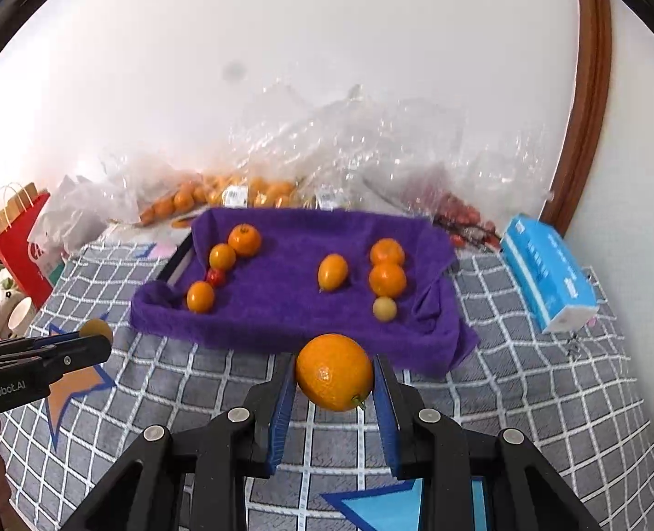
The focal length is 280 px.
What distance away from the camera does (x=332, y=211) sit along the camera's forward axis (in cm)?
39.0

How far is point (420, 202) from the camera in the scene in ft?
1.252

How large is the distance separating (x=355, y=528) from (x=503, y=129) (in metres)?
0.618

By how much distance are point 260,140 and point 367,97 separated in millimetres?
195

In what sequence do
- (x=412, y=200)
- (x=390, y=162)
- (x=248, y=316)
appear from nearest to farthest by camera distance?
(x=248, y=316) < (x=390, y=162) < (x=412, y=200)

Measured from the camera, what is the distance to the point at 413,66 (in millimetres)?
380

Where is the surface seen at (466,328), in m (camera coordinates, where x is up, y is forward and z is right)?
(-0.064, 0.264, 0.145)

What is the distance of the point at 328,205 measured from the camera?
420mm

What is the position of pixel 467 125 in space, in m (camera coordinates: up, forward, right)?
(0.264, 0.431, 0.254)

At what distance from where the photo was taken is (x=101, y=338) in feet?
0.448

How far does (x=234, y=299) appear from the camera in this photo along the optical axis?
1.018 ft

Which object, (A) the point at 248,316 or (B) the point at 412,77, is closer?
(A) the point at 248,316

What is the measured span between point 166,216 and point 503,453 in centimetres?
55.8

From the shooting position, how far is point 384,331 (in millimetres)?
273

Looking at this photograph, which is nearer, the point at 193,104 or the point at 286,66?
the point at 286,66

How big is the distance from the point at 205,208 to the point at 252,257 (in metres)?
0.203

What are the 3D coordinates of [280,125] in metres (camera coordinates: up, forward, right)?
(0.228, 0.417, -0.075)

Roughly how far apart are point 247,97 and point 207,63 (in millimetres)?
112

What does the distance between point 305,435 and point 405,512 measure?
10.3 centimetres

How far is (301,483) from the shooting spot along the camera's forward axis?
0.544 ft

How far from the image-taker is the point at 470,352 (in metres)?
0.245

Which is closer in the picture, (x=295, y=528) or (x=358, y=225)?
(x=295, y=528)

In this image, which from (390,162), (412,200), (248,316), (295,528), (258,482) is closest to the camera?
(295,528)
